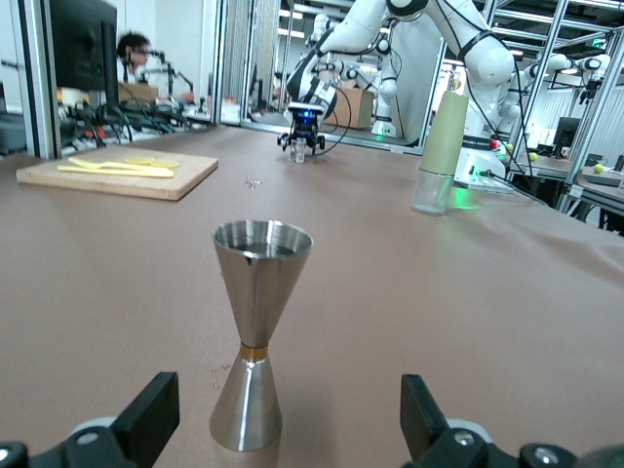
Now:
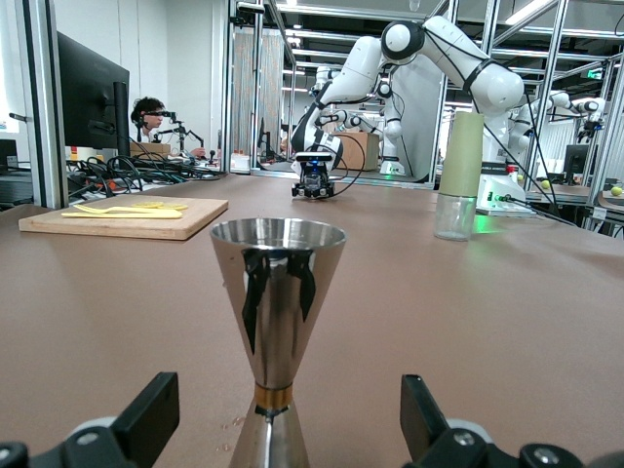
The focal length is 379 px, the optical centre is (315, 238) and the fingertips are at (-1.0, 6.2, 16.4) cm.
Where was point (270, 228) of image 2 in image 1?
[257, 229]
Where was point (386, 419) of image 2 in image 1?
[342, 372]
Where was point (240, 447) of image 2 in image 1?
[227, 387]
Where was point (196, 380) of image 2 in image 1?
[191, 334]
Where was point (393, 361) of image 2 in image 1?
[355, 326]
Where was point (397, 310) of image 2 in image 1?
[365, 280]
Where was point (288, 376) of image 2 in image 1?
[265, 338]
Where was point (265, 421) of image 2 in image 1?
[247, 369]
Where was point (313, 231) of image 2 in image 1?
[290, 234]
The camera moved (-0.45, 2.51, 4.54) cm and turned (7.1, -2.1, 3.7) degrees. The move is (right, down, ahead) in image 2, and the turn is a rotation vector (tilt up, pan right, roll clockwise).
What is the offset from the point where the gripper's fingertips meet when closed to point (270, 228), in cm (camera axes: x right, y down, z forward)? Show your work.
In image 1: (257, 229)
Lens distortion: small
Corrected for the turn = (257, 229) rotated by (-7.1, 2.1, -3.7) degrees = (272, 279)
Disparity in y = 279 - 228 = 51 px
Pixels from centre = 279 - 238 = 41 px
Depth = (focal length · move down - pixels from centre · move ahead) / disparity = (379 · 2.51 - 41 · 4.54) / 51 = (951.29 - 186.14) / 51 = 765.15 / 51 = 15.0 cm
Right of the camera = (x - centre x) · depth / focal length = (270 - 315) · 15.0 / 379 = -1.8 cm
Down from the camera = (y - centre y) · depth / focal length = (228 - 238) · 15.0 / 379 = -0.4 cm
From the fingertips = (right, down, depth) - fingertips = (-1.8, -0.4, 15.0) - (-1.0, 6.2, 16.4) = (-0.8, -6.6, -1.4) cm
Would closing now pinch that exact spot? no
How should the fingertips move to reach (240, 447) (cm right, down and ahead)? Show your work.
In image 1: (227, 387)
Lens distortion: small
Corrected for the turn = (227, 387) rotated by (-7.1, 2.1, -3.7) degrees = (249, 448)
Disparity in x = 249 - 240 = 9 px, too small to triangulate
Depth by eye ≈ 15.8 cm
Right of the camera = (x - centre x) · depth / focal length = (240 - 315) · 15.8 / 379 = -3.1 cm
Down from the camera = (y - centre y) · depth / focal length = (447 - 238) · 15.8 / 379 = 8.7 cm
From the fingertips = (right, down, depth) - fingertips = (-3.1, 8.7, 15.8) - (-1.0, 6.2, 16.4) = (-2.1, 2.5, -0.6) cm
Would closing now pinch that exact spot? no
